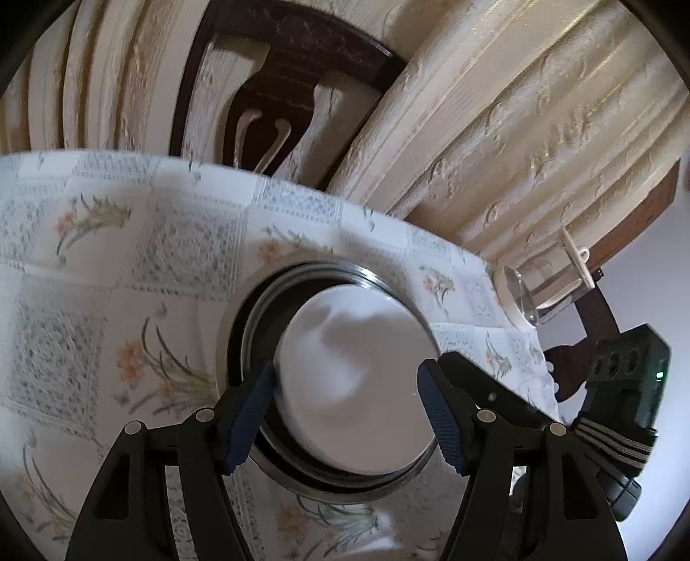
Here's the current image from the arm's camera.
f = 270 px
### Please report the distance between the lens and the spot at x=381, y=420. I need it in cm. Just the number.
12.8

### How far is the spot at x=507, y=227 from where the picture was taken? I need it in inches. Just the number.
29.7

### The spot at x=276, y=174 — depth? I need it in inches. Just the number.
23.1

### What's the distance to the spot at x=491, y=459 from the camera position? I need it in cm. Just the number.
5.4

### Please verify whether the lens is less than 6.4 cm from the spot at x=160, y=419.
no

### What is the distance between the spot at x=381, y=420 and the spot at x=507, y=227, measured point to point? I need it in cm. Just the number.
86.3

